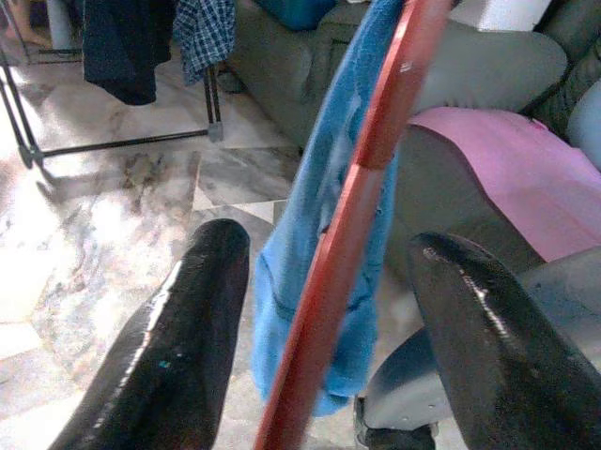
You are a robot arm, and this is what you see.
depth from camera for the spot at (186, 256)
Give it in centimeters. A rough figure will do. Approximately 8 centimeters.
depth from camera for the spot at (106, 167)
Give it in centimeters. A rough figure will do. Approximately 120 centimeters.
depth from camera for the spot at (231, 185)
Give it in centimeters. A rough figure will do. Approximately 123 centimeters.
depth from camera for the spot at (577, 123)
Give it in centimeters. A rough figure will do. Approximately 95 centimeters.
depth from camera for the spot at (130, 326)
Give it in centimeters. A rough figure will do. Approximately 6 centimeters.
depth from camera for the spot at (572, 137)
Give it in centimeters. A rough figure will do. Approximately 96 centimeters.
